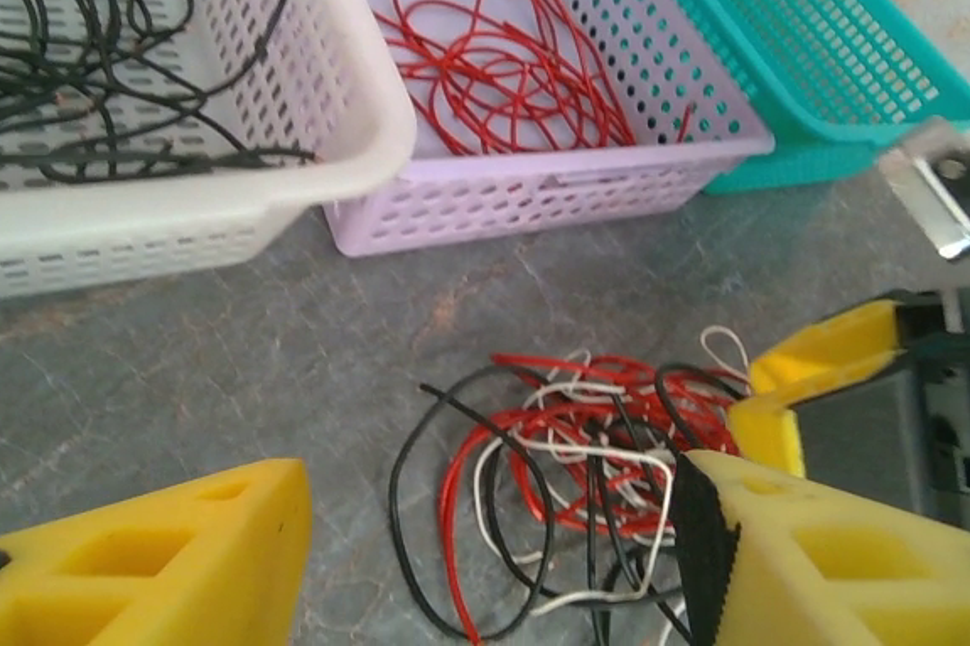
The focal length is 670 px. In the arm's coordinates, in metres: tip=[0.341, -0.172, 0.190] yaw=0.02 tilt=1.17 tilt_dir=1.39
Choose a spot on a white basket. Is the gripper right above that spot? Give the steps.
White basket: pixel (328, 93)
Going straight down, the gripper lands at: (263, 645)
Offset right in the image ≈ -0.027 m (as if seen from straight overhead; perspective puts the point's pixel right of the landing spot)
Offset up in the image ≈ 0.171 m
Image right, in the arm's axes = (cos(yaw), sin(yaw)) = (cos(0.02), sin(0.02)) = (1.000, 0.020)
Image up, in the arm's axes = (-sin(yaw), cos(yaw)) = (-0.020, 1.000)
Move = offset right · image right + offset up · image up = -0.027 · (1.000, 0.020) + 0.171 · (-0.020, 1.000) = (-0.030, 0.170) m
Goal = tip + move = (0.341, -0.172) + (-0.030, 0.170) = (0.311, -0.002) m
Length of the move = √((-0.030)² + 0.170²) = 0.173 m
Lined up (within 0.02 m)? 0.173 ≥ 0.02, so no
